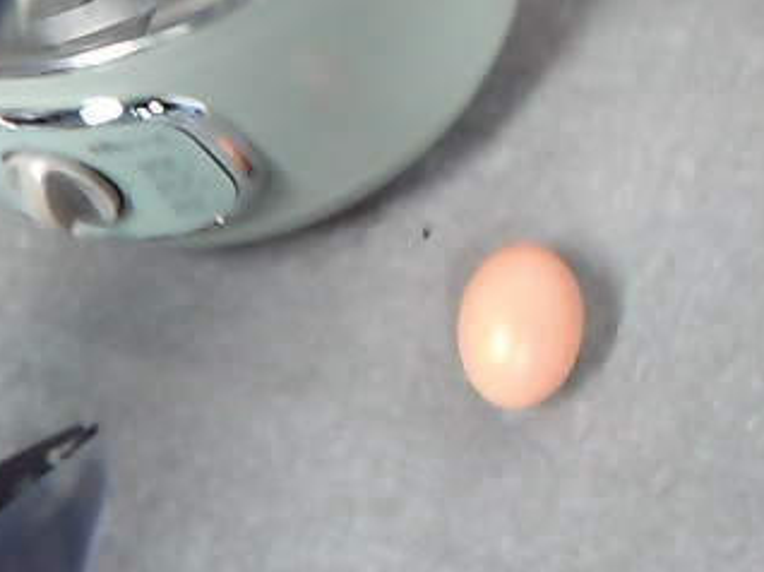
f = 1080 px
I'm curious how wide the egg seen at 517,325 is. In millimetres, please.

It's about 44 millimetres across.

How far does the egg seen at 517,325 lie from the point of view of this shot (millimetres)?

Somewhere near 360 millimetres.

